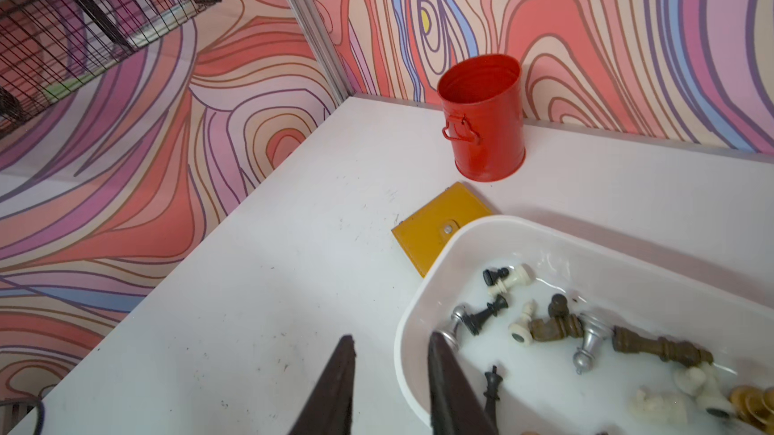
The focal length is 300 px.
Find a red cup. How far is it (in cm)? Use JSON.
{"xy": [477, 88], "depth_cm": 40.2}
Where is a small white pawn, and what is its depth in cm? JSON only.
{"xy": [519, 328], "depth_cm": 26.1}
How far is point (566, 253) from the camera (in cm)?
25.9
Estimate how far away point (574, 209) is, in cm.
33.2
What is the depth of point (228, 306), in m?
0.408
